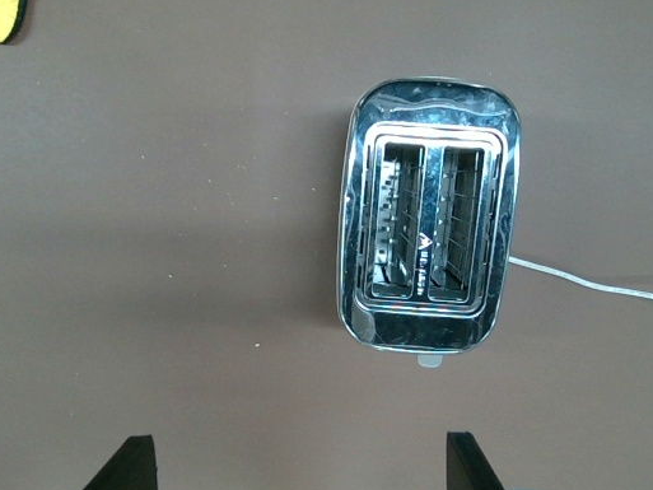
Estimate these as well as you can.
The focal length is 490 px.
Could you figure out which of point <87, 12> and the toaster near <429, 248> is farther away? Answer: Point <87, 12> lies farther out.
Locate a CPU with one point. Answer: I don't see the CPU anywhere in the frame.
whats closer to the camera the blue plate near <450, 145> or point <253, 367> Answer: This image doesn't seem to have a blue plate in it.
